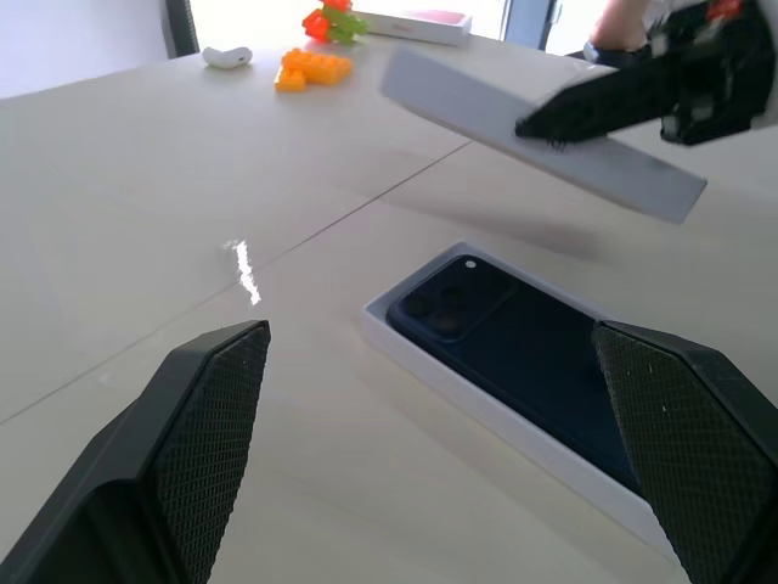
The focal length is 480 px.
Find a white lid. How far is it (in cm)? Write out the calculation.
Position in the image: (535, 146)
Opposite edges: (386, 68), (692, 206)
Span in the image = √((692 - 386)² + (206 - 68)²) = 336 px
Physical span ≈ 18.7 cm
Depth = focal length · physical span / span in the image = 480 · 18.7 / 336 = 26.7 cm
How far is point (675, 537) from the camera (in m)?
0.073
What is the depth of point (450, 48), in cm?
68.9
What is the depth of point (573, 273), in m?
0.303
